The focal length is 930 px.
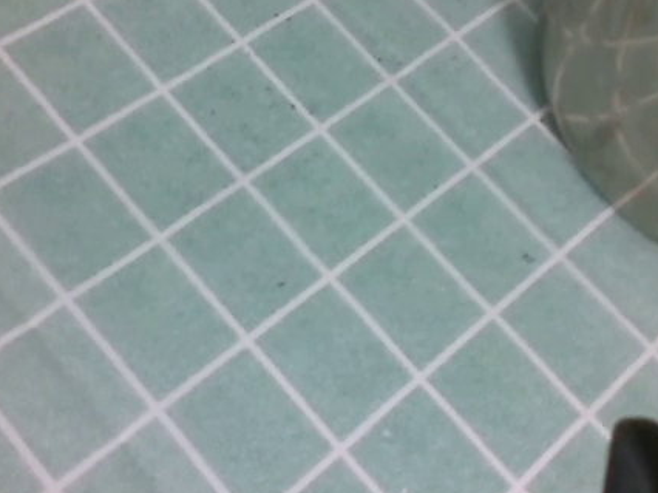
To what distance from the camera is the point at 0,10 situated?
35.3 centimetres

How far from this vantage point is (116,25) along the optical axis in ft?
1.192

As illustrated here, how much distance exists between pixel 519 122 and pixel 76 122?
0.180 meters

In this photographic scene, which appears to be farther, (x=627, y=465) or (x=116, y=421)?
(x=116, y=421)

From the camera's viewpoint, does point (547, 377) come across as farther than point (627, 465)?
Yes

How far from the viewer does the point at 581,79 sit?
0.371 metres

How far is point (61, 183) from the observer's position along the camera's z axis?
0.333 m

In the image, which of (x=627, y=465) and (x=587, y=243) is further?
(x=587, y=243)

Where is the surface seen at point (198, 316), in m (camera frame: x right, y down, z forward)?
(-0.046, 0.024, 0.327)

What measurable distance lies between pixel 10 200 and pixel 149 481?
0.358 ft

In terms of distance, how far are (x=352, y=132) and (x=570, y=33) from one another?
0.307 ft

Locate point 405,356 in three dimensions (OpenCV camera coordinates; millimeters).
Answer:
(28, 40, 340)

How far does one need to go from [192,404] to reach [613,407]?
15.6 cm

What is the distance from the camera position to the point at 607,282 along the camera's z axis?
1.228 ft

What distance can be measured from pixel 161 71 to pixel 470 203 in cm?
13.1

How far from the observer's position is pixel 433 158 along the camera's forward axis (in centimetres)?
37.6

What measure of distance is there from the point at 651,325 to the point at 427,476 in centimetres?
11.3

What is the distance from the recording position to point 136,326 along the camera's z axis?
320mm

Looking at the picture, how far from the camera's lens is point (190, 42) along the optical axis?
369mm

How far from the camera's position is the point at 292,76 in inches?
14.75

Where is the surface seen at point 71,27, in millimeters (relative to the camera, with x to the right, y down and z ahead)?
(-99, -84, 358)
